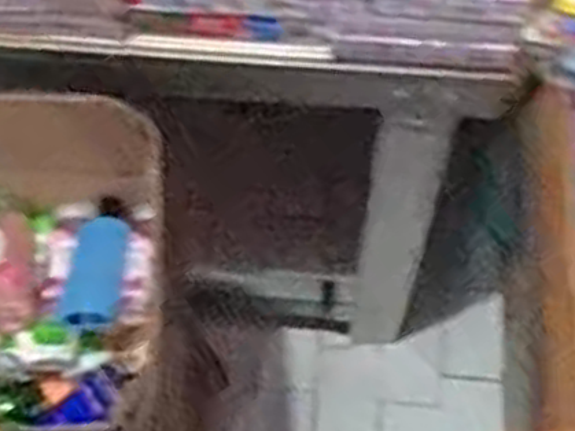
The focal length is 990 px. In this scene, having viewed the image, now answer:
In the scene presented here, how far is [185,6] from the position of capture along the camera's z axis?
833 mm

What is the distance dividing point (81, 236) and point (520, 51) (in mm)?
472

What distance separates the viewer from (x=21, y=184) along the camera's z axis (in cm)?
100.1

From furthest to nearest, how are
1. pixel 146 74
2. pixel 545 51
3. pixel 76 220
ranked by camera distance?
pixel 76 220 > pixel 146 74 > pixel 545 51

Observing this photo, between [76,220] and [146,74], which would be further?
[76,220]

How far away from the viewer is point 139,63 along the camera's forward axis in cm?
89.4

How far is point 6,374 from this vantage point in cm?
98.4

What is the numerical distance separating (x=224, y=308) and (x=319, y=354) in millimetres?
217

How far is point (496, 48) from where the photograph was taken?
824 millimetres

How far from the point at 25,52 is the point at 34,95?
39mm

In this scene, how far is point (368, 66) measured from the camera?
86.1cm

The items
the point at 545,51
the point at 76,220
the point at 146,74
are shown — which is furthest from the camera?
the point at 76,220

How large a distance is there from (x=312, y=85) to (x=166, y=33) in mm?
143

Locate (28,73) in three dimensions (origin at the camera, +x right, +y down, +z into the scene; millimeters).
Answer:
(-239, -131, 914)

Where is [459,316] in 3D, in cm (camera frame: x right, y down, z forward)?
(26.8, 15.7, 154.9)

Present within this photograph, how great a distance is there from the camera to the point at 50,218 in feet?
3.446

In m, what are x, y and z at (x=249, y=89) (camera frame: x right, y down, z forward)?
(-0.036, -0.119, 0.930)

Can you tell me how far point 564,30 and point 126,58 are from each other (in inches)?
15.11

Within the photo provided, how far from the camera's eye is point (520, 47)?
0.819 metres

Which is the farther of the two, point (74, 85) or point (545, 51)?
point (74, 85)

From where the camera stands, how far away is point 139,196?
1052 millimetres

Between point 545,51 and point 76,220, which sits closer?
point 545,51

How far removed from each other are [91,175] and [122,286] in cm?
11.8
